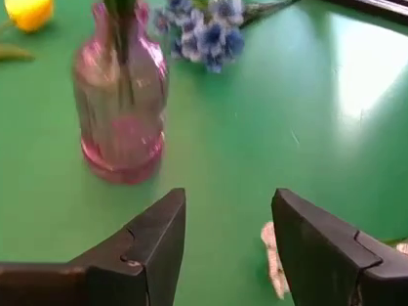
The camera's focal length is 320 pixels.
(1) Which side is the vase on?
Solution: Left.
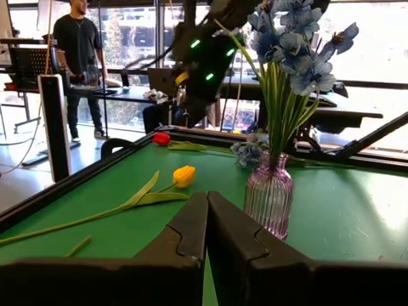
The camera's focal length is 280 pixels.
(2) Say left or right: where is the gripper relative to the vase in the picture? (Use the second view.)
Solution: Left.
